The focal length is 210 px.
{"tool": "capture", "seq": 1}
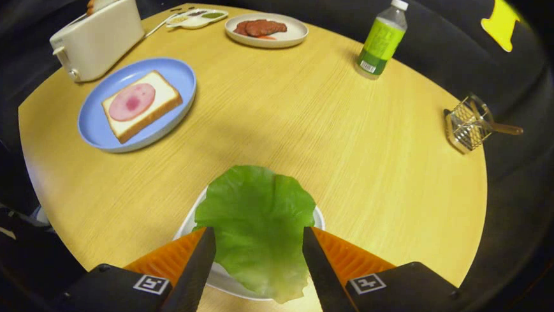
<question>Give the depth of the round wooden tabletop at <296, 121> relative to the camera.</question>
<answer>That's 0.30m.</answer>
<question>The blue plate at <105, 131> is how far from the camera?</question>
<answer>Looks like 0.23m.</answer>
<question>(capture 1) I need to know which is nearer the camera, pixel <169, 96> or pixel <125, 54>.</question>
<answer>Closer: pixel <169, 96></answer>
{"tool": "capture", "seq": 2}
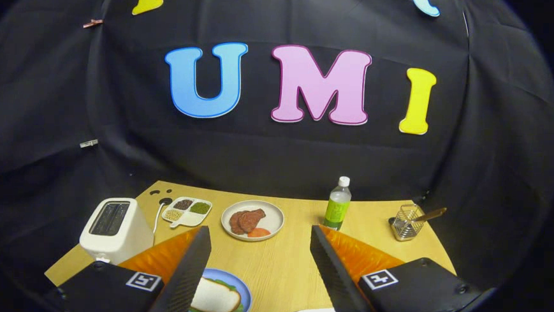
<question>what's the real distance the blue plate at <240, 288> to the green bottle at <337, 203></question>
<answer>0.36m or so.</answer>
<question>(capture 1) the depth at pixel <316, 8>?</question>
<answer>0.48m from the camera.</answer>
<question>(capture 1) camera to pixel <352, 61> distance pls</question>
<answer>I'd say 0.40m.</answer>
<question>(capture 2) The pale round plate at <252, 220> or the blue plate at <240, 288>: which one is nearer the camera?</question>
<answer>Closer: the blue plate</answer>
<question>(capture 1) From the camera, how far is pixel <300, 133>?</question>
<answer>Roughly 0.29m from the viewpoint.</answer>
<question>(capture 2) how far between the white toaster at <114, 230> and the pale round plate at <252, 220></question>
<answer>Best guess: 0.41m.</answer>
